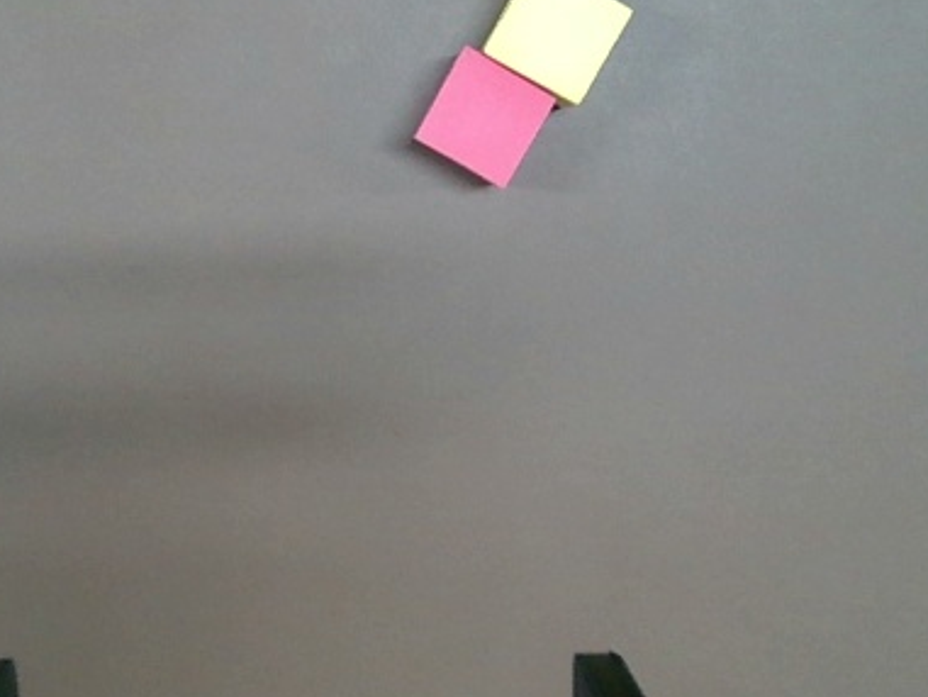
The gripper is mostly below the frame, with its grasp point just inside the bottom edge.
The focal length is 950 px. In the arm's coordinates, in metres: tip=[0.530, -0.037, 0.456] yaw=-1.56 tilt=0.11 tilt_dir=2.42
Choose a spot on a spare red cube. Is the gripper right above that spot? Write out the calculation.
Spare red cube: pixel (485, 118)
Going straight down, the gripper lands at: (387, 280)
Offset right in the image ≈ 0.059 m
Offset up in the image ≈ 0.101 m
Image right, in the arm's axes = (cos(yaw), sin(yaw)) = (cos(-1.56), sin(-1.56)) = (0.011, -1.000)
Image up, in the arm's axes = (-sin(yaw), cos(yaw)) = (1.000, 0.011)
Move = offset right * image right + offset up * image up = 0.059 * (0.011, -1.000) + 0.101 * (1.000, 0.011) = (0.102, -0.058) m
New position = tip + move = (0.530, -0.037) + (0.102, -0.058) = (0.632, -0.095) m
Length of the move = sqrt(0.102^2 + (-0.058)^2) = 0.117 m
Lined up (within 0.02 m)? 0.117 >= 0.02, so no
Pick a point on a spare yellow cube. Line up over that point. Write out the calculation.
Spare yellow cube: pixel (558, 32)
Going straight down, the gripper lands at: (387, 280)
Offset right in the image ≈ 0.099 m
Offset up in the image ≈ 0.147 m
Image right, in the arm's axes = (cos(yaw), sin(yaw)) = (cos(-1.56), sin(-1.56)) = (0.011, -1.000)
Image up, in the arm's axes = (-sin(yaw), cos(yaw)) = (1.000, 0.011)
Move = offset right * image right + offset up * image up = 0.099 * (0.011, -1.000) + 0.147 * (1.000, 0.011) = (0.148, -0.097) m
New position = tip + move = (0.530, -0.037) + (0.148, -0.097) = (0.678, -0.134) m
Length of the move = sqrt(0.148^2 + (-0.097)^2) = 0.177 m
Lined up before moving (within 0.02 m)? 0.177 >= 0.02, so no
